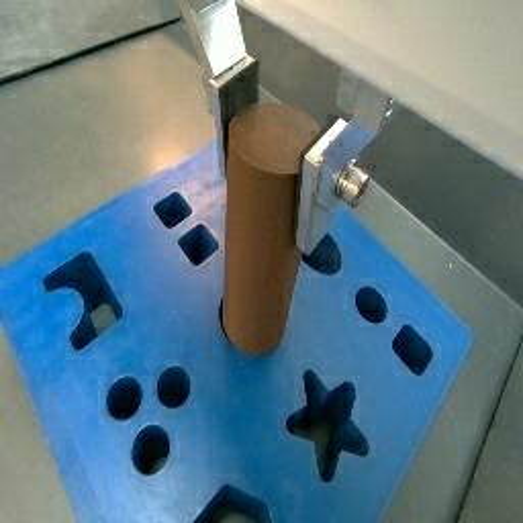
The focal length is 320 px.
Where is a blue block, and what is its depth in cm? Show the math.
Location: (72, 344)
Endpoints: (59, 468), (403, 268)
Span in pixels = sqrt((403 - 59)**2 + (468 - 268)**2) = 398 px
Real span ~ 23.6 cm
Distance = focal length * real span / span in pixels = 320 * 23.6 / 398 = 19.0 cm
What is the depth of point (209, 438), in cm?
16.9
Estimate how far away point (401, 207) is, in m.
0.349
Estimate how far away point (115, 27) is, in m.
0.447
